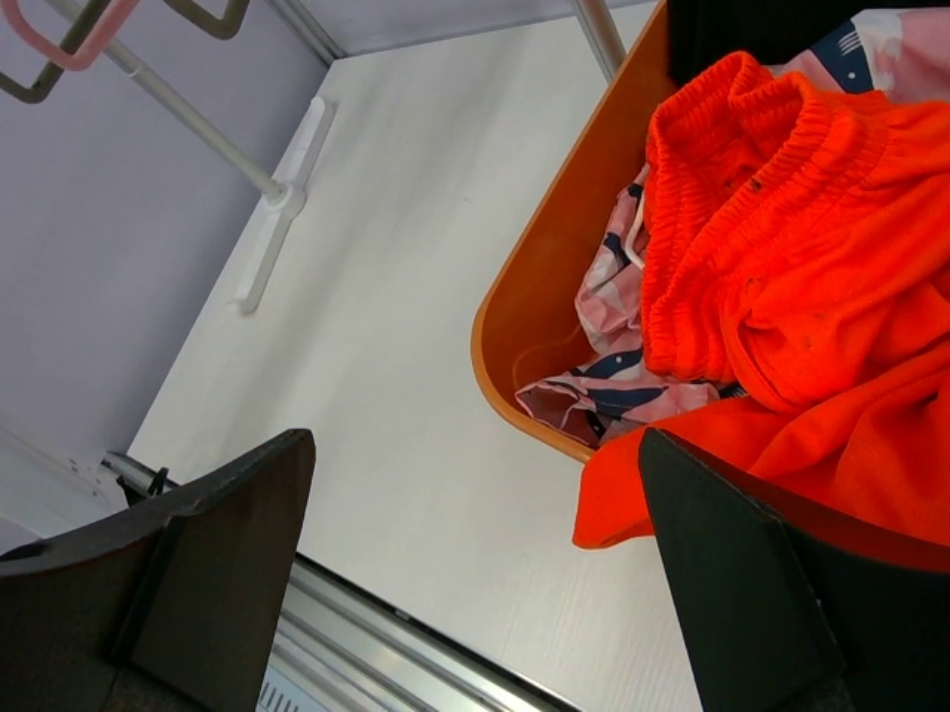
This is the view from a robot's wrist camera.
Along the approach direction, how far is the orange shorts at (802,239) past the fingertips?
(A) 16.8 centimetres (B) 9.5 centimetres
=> A
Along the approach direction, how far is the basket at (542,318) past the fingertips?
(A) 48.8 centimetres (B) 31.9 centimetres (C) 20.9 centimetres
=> C
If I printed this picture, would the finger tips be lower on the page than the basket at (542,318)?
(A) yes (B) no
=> A
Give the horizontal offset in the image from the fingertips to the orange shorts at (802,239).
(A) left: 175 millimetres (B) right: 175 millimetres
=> B
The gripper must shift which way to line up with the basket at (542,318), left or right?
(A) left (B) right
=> B
